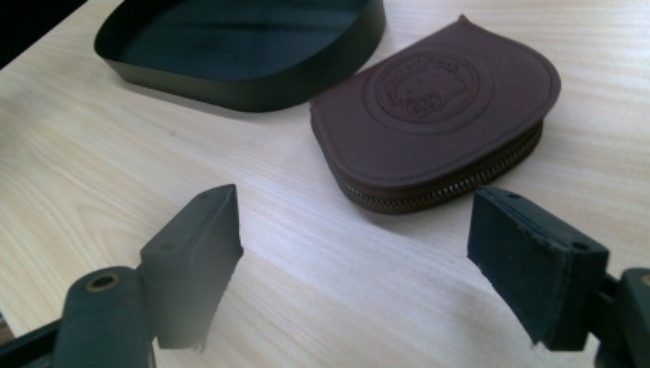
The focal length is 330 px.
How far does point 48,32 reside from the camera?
49.9 cm

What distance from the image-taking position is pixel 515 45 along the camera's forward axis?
15.6 centimetres

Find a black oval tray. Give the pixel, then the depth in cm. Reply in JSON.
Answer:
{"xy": [253, 95], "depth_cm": 21.5}

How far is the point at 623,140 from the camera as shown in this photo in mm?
145

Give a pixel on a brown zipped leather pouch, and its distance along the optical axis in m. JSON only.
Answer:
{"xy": [436, 124], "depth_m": 0.145}

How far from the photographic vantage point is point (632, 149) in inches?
5.59

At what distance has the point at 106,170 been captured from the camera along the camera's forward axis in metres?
0.245

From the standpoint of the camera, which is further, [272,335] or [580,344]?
[272,335]

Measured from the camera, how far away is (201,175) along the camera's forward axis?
0.212 m

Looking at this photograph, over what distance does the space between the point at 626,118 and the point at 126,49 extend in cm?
41.6

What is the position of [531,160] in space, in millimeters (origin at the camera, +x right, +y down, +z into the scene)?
(95, -11, 153)

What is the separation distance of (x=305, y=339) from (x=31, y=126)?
354mm

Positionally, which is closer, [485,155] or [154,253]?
[154,253]

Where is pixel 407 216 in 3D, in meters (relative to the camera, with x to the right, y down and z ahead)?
(0.039, 0.016, 0.157)

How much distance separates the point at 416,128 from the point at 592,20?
5.28 inches

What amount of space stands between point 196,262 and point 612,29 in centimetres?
23.4

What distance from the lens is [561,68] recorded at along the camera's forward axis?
0.175 m

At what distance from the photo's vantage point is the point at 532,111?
13.6 centimetres

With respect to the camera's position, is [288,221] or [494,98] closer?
[494,98]
